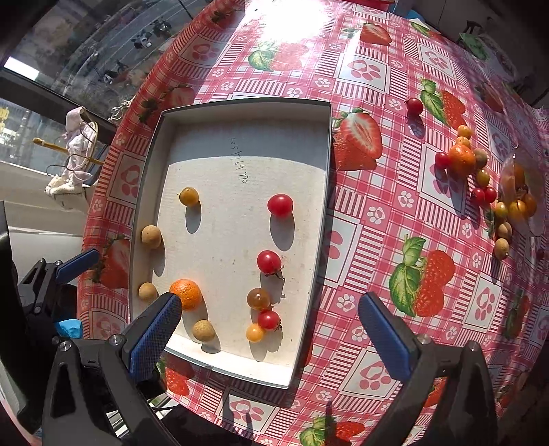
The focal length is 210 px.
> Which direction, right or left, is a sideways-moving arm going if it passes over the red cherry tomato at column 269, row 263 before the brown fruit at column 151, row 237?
left
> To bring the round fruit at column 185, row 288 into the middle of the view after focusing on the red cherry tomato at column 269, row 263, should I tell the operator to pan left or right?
left
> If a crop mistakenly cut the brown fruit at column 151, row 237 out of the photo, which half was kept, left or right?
right
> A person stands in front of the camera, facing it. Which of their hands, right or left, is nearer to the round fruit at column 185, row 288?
right
